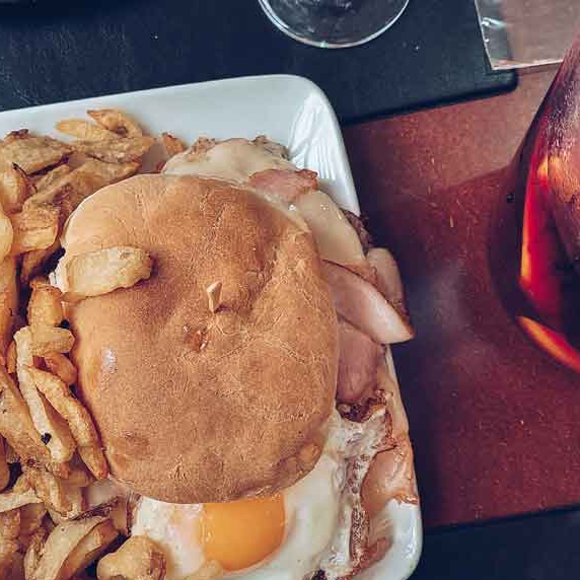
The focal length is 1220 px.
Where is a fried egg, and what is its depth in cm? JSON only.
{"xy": [268, 548], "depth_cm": 44.3}
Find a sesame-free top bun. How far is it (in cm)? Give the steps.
Location: (203, 358)
Edges: (172, 177), (233, 499)
Span in pixels = sqrt((233 - 172)^2 + (499 - 177)^2) = 328 px
Actual span ≈ 11.0 cm
Depth = focal length * actual span / span in pixels = 1220 * 11.0 / 328 = 40.9 cm
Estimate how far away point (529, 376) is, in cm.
52.7
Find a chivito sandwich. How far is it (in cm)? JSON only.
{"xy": [244, 388], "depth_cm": 40.8}
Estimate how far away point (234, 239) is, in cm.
41.4
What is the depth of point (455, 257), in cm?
53.2
